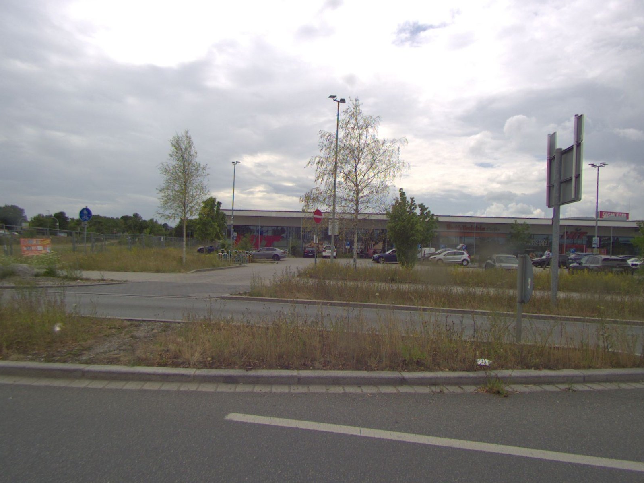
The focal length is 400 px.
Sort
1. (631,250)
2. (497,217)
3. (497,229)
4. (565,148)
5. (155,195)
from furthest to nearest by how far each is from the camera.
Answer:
(497,229) > (497,217) > (155,195) > (631,250) > (565,148)

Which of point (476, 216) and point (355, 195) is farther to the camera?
point (476, 216)

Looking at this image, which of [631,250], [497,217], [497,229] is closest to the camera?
[631,250]

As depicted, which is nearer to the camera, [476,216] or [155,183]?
[155,183]

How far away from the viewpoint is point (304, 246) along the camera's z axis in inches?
2075

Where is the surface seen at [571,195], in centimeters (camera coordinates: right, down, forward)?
(630, -112, 1037)

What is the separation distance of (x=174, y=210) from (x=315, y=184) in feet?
24.9

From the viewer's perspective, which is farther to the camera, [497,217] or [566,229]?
[566,229]

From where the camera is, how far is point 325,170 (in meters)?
19.1

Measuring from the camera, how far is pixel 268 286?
11283 millimetres

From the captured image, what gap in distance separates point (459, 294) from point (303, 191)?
8.94m

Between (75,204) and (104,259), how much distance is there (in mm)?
2719

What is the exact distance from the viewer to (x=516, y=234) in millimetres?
56614

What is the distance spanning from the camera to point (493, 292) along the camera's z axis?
11514 millimetres

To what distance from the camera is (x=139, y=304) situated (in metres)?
8.37

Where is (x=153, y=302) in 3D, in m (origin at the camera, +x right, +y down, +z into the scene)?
(-3.77, 1.32, 8.65)

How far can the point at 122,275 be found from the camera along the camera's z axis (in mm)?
14227

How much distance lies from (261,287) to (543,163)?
883 centimetres

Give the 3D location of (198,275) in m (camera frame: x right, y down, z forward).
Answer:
(-4.72, 1.22, 14.83)

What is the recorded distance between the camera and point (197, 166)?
2026cm

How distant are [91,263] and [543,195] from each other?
56.8 feet

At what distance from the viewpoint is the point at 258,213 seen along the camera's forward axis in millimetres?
59650

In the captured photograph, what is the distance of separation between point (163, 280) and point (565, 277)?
14.9 meters
